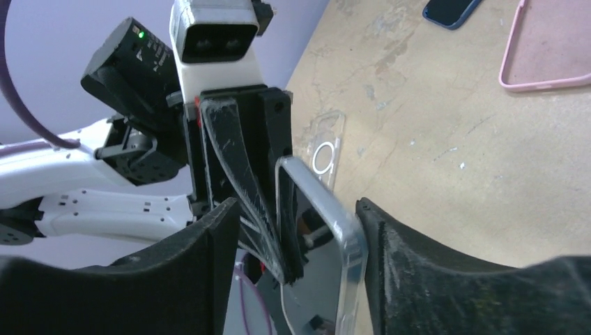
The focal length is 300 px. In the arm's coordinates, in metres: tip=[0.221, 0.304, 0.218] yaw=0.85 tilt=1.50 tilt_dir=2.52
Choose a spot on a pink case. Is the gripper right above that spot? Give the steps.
Pink case: pixel (546, 59)
Spot straight below the gripper: (497, 265)
Offset right in the picture ≈ 0.098 m
Offset up in the picture ≈ 0.158 m
Picture right, in the arm's axes = (cos(yaw), sin(yaw)) = (cos(0.85), sin(0.85)) = (0.660, 0.751)
Picture up, in the arm's axes = (-sin(yaw), cos(yaw)) = (-0.751, 0.660)
Move = offset right × picture right + offset up × picture up = 0.098 × (0.660, 0.751) + 0.158 × (-0.751, 0.660) = (-0.054, 0.178) m
Goal = tip + move = (0.221, 0.304) + (-0.054, 0.178) = (0.167, 0.482) m
Distance to move = √((-0.054)² + 0.178²) = 0.186 m
Lined up (within 0.02 m)? 0.186 ≥ 0.02, so no
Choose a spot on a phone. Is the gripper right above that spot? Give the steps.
Phone: pixel (448, 15)
Spot straight below the gripper: (497, 265)
Offset right in the picture ≈ 0.046 m (as if seen from straight overhead; perspective puts the point's pixel left of the landing spot)
Offset up in the picture ≈ 0.287 m
Picture right, in the arm's axes = (cos(yaw), sin(yaw)) = (cos(0.85), sin(0.85)) = (0.660, 0.751)
Picture up, in the arm's axes = (-sin(yaw), cos(yaw)) = (-0.751, 0.660)
Move = offset right × picture right + offset up × picture up = 0.046 × (0.660, 0.751) + 0.287 × (-0.751, 0.660) = (-0.185, 0.224) m
Goal = tip + move = (0.221, 0.304) + (-0.185, 0.224) = (0.036, 0.528) m
Distance to move = √((-0.185)² + 0.224²) = 0.291 m
Lined up (within 0.02 m)? 0.291 ≥ 0.02, so no
